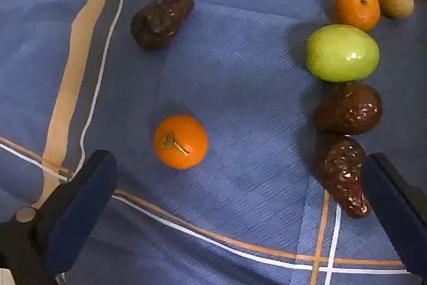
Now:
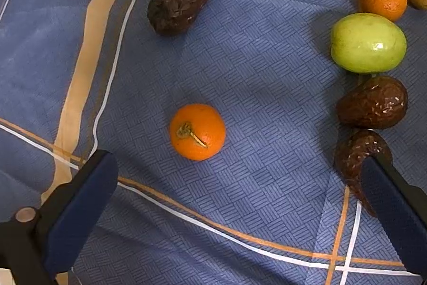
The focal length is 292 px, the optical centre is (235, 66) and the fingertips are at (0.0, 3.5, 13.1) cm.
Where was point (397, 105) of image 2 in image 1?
[370, 111]
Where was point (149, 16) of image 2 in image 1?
[132, 31]
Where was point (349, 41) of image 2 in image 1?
[324, 52]
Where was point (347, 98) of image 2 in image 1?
[323, 106]
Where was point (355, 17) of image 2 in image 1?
[330, 28]
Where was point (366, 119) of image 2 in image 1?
[341, 125]
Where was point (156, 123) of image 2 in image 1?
[141, 134]
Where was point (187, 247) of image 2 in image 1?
[174, 253]
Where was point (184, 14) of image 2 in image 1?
[166, 29]
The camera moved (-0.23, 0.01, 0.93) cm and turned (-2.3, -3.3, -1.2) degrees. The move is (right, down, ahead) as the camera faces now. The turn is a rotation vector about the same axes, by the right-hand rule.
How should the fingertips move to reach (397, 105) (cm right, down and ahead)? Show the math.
In image 1: (370, 111)
Lens distortion: too large to triangulate
Depth: about 15.1 cm
Right of the camera: about 9.4 cm
Down from the camera: about 2.3 cm
From the fingertips = (right, down, depth) - fingertips = (9.4, 2.3, 15.1) - (0.0, 3.5, 13.1) = (9.4, -1.2, 2.0) cm
Between the fingers? no
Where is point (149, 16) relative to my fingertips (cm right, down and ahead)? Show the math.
In image 1: (132, 31)
Lens distortion: small
Without the rotation = (132, 31) rotated by (2.3, 3.3, 1.2) degrees = (151, 18)
Parallax in x = 151 - 149 = 2 px, too small to triangulate
Depth: about 20.8 cm
Right of the camera: about -6.4 cm
Down from the camera: about -3.7 cm
From the fingertips = (right, down, depth) - fingertips = (-6.4, -3.7, 20.8) - (0.0, 3.5, 13.1) = (-6.4, -7.2, 7.7) cm
Between the fingers? no
